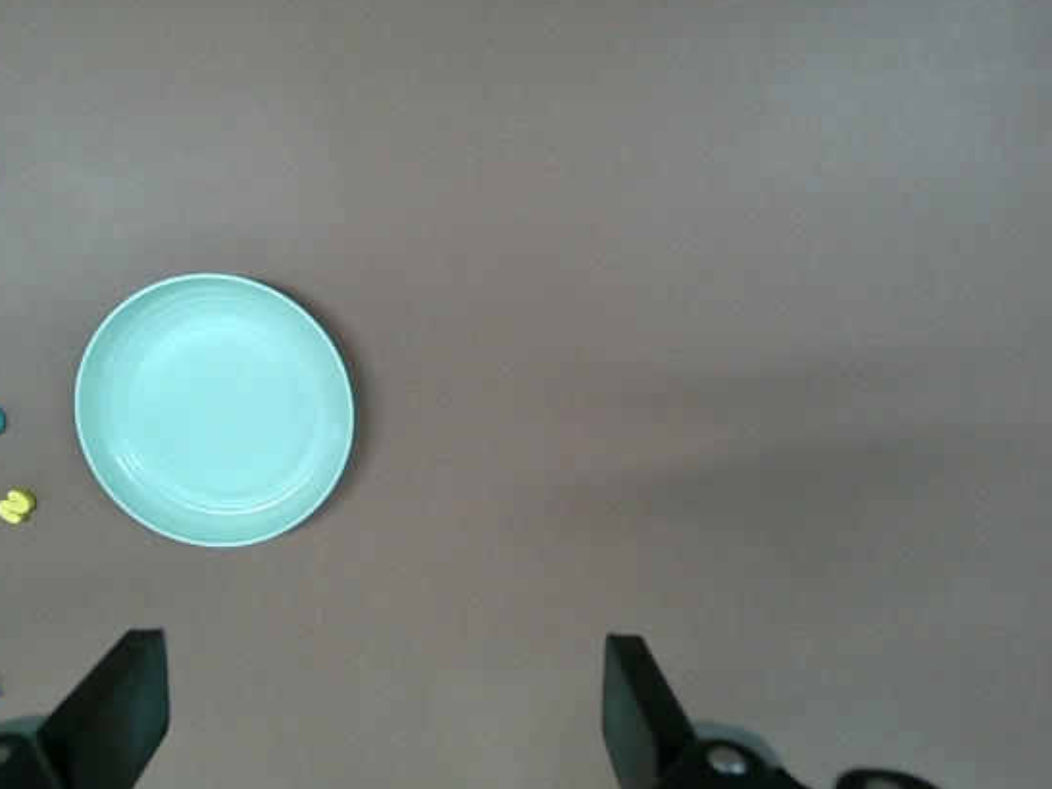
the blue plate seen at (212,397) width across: 0.197 m
